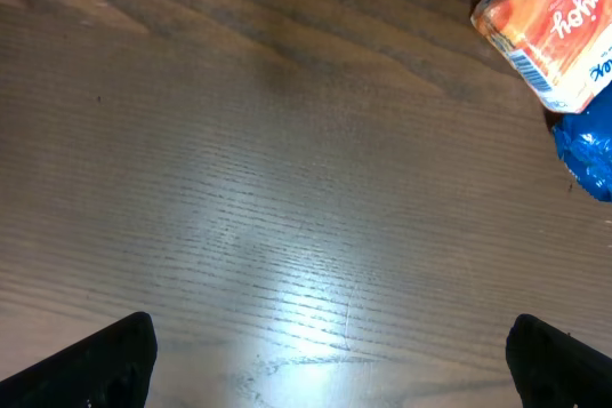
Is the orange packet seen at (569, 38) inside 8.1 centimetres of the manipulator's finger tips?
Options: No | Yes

No

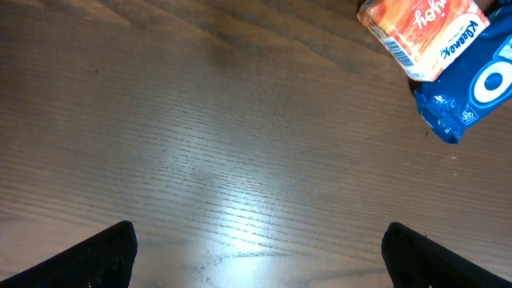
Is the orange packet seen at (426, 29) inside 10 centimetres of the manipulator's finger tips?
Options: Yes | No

No

